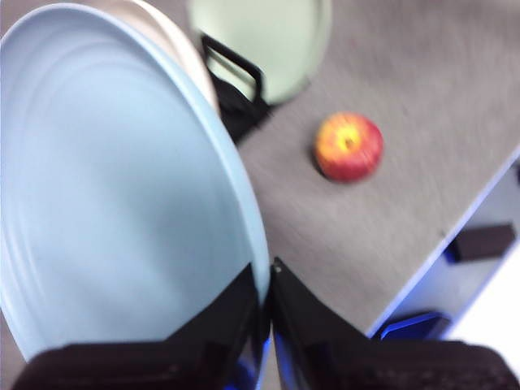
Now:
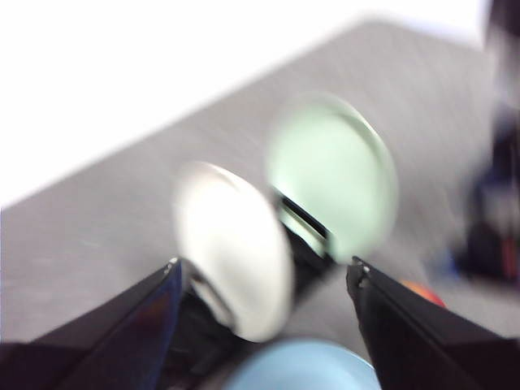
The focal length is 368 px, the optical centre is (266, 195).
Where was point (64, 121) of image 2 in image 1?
out of view
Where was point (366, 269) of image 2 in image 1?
on the gripper
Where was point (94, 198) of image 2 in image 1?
out of view
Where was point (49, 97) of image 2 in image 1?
out of view
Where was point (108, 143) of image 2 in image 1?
out of view
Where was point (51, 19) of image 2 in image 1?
out of view
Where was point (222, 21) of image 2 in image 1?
out of view
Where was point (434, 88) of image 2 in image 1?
out of view
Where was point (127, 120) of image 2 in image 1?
out of view
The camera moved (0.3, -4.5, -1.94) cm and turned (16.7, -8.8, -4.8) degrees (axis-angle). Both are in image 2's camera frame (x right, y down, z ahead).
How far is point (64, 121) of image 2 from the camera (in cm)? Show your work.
In image 1: out of view, so can't triangulate
Depth by eye ≈ 69.9 cm
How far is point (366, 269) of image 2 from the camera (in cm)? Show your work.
In image 1: it moves with the camera, so can't triangulate
Depth by eye ≈ 11.6 cm
